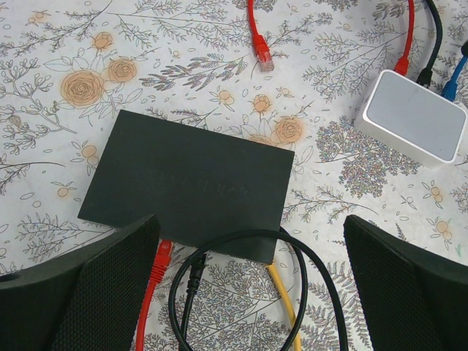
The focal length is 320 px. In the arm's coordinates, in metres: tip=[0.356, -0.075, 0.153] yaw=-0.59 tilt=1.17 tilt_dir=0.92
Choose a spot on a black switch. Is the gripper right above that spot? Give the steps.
Black switch: at (187, 183)
Where the gripper would land: (237, 239)
Offset right in the picture ≈ -0.042 m
Offset up in the picture ≈ 0.047 m
Picture right, in the arm's axes = (cos(yaw), sin(yaw)) = (cos(-0.59), sin(-0.59)) = (0.831, -0.556)
Picture up, in the arm's axes = (-sin(yaw), cos(yaw)) = (0.556, 0.831)
Move = offset right × picture right + offset up × picture up = -0.042 × (0.831, -0.556) + 0.047 × (0.556, 0.831) = (-0.009, 0.062) m
New position = tip + move = (0.356, -0.075) + (-0.009, 0.062) = (0.347, -0.013) m
Length of the move = √((-0.009)² + 0.062²) = 0.063 m
Lined up (within 0.02 m)? 0.063 ≥ 0.02, so no
